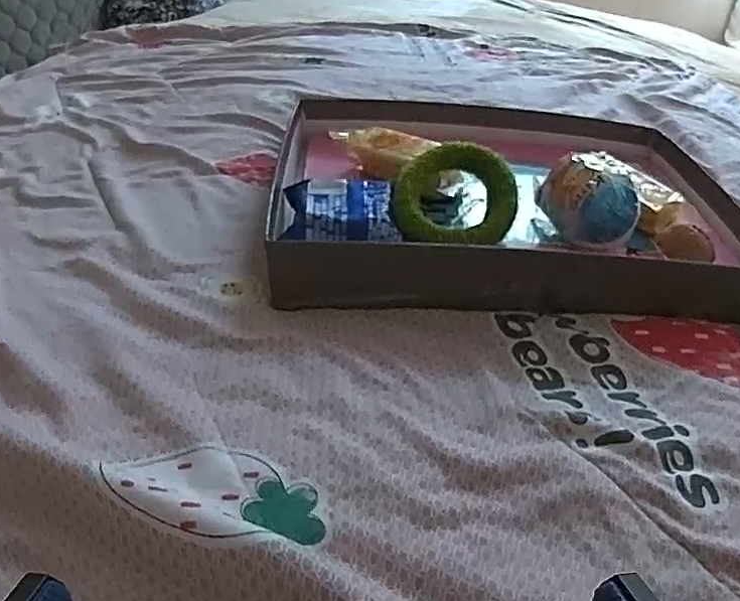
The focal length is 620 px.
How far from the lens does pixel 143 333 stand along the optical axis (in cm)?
26.9

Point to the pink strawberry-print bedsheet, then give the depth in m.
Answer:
(167, 353), 0.257 m

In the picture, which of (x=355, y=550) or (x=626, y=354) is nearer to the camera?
(x=355, y=550)

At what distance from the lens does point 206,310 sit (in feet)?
0.949

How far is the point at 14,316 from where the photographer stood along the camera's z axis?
27.1 cm

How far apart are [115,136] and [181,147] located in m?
0.077

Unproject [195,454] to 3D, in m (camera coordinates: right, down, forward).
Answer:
(-0.061, 0.053, 0.208)

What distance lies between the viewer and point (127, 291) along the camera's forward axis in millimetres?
296

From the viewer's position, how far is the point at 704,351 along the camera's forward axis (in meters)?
0.283

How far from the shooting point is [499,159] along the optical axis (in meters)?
0.355

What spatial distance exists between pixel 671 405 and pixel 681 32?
160.6 cm

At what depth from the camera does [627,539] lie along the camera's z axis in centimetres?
18.3

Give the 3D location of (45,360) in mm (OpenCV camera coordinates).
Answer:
(-141, 22, 244)

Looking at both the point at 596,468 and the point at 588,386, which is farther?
the point at 588,386

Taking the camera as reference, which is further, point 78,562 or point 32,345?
point 32,345

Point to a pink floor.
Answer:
(432, 414)

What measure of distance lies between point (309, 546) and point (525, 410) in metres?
0.105

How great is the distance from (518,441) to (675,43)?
134.5 centimetres

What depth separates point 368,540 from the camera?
185mm
